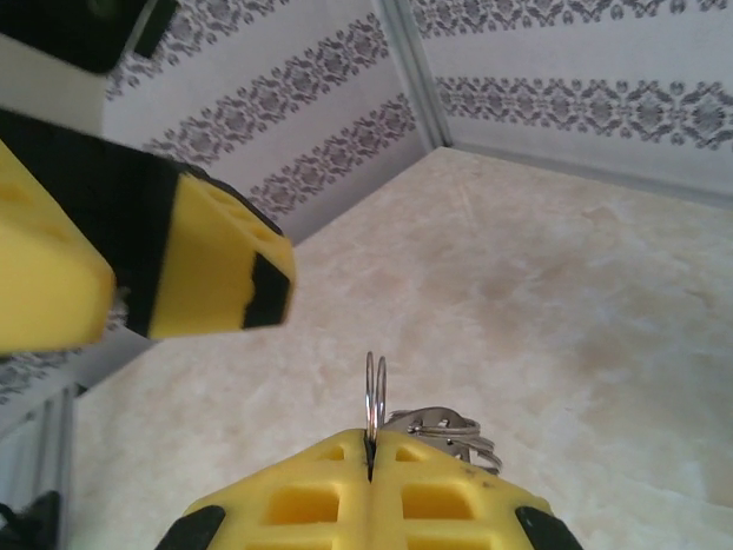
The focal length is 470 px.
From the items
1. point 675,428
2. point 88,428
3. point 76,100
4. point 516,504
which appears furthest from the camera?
point 88,428

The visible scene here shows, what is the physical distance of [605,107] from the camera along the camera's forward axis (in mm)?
538

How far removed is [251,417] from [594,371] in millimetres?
339

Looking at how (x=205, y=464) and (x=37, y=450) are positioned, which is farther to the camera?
(x=37, y=450)

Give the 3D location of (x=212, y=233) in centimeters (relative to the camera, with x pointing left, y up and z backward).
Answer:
(4.8, 1.3, -14.5)

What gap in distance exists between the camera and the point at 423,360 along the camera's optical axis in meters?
0.46

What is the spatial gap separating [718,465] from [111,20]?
389mm

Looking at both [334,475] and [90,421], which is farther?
[90,421]

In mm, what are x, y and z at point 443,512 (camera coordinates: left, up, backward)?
(-12, -38, -72)

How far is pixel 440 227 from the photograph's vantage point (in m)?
0.62

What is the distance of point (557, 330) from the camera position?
418 mm

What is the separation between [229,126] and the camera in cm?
68.8

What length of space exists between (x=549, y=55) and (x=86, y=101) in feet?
1.83

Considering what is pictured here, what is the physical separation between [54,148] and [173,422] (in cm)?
47.5

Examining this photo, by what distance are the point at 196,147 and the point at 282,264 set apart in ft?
2.01

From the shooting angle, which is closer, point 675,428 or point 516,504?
point 516,504

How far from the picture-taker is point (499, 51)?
62.5cm

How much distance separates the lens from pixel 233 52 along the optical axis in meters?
0.66

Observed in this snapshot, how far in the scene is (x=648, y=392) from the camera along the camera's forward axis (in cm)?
34.0

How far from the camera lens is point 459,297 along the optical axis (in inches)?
19.84

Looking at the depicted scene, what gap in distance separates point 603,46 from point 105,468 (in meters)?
0.73

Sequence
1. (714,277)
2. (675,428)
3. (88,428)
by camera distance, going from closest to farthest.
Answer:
(675,428) → (714,277) → (88,428)

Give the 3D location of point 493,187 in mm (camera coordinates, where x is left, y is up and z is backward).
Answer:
(-176, 121, -644)
